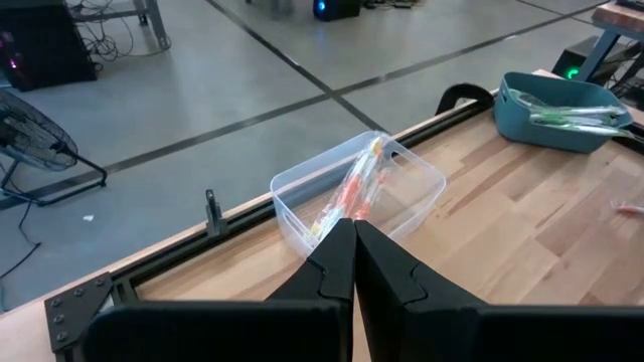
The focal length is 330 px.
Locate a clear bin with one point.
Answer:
(351, 191)

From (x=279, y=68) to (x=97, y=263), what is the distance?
187.5cm

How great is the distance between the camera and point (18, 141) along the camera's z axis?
129.8 cm

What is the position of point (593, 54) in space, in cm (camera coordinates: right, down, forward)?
(122.1, -58.4, 146.0)

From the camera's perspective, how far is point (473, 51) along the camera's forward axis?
10.107ft

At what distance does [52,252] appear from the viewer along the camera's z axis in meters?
1.308

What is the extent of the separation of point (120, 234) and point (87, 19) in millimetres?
1841

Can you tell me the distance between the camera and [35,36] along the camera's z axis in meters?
1.963

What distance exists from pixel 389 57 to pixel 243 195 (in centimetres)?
198.0

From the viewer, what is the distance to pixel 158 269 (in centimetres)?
37.8

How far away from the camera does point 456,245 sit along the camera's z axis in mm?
440

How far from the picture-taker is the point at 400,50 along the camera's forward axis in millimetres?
3000

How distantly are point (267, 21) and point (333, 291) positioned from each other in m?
3.643

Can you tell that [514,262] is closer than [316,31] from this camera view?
Yes

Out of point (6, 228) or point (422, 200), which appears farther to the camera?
point (6, 228)

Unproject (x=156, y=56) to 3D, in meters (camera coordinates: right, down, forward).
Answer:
(-1.337, -1.010, 2.575)

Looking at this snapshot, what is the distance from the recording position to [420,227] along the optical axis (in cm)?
45.8

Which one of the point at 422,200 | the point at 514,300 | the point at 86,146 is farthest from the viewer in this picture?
the point at 86,146
